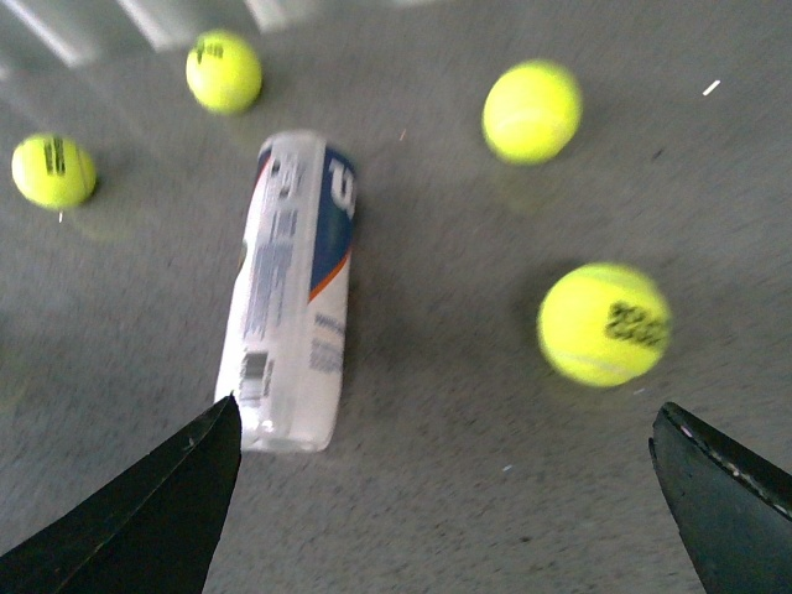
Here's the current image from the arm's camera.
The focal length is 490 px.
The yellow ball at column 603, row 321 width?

6.5 centimetres

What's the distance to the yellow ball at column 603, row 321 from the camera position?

24.2 centimetres

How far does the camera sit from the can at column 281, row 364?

27.7 centimetres

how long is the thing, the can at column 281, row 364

20.9 centimetres

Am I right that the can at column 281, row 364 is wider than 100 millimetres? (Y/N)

N

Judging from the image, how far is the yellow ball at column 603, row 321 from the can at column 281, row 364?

17.2 centimetres

